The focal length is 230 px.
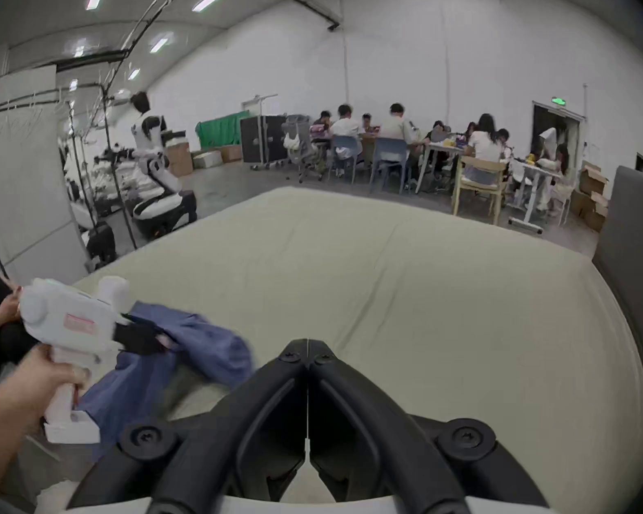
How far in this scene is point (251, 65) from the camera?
5.72 m

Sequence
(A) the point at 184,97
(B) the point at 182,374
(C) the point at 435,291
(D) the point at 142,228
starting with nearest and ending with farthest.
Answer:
(B) the point at 182,374 → (C) the point at 435,291 → (D) the point at 142,228 → (A) the point at 184,97

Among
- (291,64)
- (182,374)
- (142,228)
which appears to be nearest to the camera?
(182,374)

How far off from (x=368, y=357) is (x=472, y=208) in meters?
3.14

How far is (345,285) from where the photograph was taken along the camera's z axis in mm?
612

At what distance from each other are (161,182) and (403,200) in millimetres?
2905

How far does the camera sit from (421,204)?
278.8 cm

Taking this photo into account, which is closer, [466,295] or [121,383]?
[121,383]

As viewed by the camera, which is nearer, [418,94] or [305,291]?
[305,291]

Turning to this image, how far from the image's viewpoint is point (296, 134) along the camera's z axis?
327.6 cm

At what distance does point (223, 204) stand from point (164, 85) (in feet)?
28.83

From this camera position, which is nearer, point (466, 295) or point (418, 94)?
point (466, 295)

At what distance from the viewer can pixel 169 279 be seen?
63.9cm

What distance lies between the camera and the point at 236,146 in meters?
6.82

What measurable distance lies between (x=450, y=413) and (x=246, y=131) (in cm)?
567.1

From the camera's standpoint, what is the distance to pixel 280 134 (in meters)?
5.02

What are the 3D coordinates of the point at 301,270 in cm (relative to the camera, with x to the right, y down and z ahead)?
(-5.8, 3.9, 67.6)

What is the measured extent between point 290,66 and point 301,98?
1125mm

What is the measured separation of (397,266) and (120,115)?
10055 mm

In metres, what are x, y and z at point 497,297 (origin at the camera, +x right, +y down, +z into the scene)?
(0.494, 0.119, 0.529)

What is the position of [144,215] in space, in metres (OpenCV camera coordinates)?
(-1.766, -0.404, 1.850)

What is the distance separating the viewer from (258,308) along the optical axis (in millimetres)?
539

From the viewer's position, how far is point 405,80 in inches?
164.74
